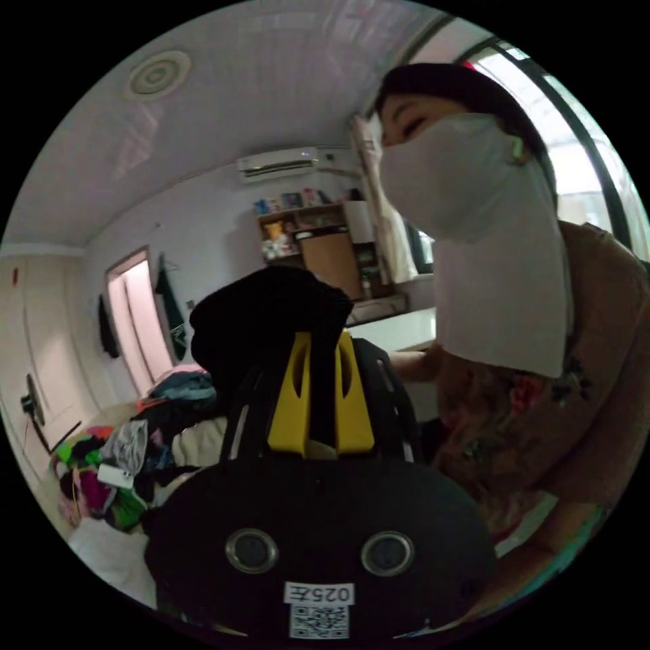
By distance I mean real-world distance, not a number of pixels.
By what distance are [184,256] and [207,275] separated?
44.3 cm

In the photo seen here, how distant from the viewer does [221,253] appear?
6.675 ft

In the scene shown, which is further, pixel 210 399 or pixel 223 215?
pixel 223 215

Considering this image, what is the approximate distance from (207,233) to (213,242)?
0.489ft

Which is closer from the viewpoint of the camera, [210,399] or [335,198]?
[210,399]

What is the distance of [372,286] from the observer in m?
2.10

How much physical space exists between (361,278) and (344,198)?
1.10 meters

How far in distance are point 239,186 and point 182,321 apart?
6.307 ft

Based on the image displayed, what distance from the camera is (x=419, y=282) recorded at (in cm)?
177.7

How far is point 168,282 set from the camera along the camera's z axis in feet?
6.13

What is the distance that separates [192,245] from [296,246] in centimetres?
139.2

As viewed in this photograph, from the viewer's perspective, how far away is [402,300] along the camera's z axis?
200.4 centimetres

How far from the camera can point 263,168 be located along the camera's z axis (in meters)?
1.74

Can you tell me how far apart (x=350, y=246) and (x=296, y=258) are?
643 millimetres

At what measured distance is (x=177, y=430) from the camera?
0.62m

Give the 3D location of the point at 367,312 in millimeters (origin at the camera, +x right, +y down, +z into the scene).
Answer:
(399, -193, 1942)

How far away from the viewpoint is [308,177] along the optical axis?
198.8cm

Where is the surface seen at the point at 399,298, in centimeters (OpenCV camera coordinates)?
(78.5, -36.2, 199.3)

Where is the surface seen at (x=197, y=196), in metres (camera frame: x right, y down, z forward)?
(-1.739, -1.778, 1.744)

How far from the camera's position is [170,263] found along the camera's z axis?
1878mm
